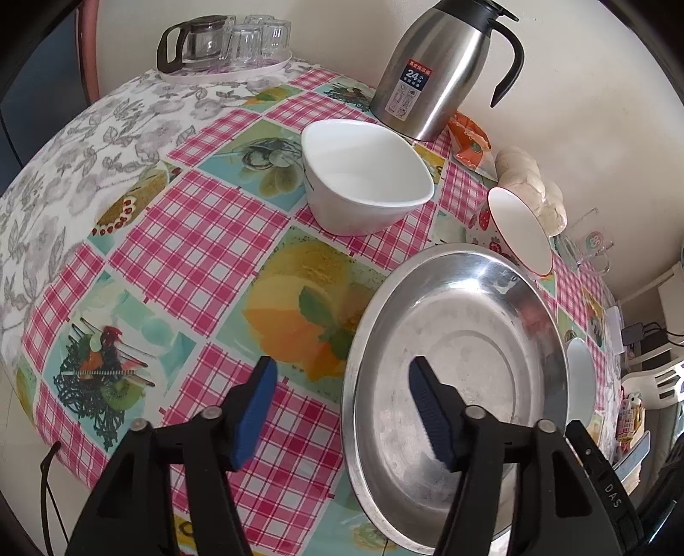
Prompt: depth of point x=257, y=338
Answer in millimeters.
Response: ~176 mm

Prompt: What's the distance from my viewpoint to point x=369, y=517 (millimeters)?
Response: ~97 mm

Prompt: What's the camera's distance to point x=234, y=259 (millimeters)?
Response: ~192 mm

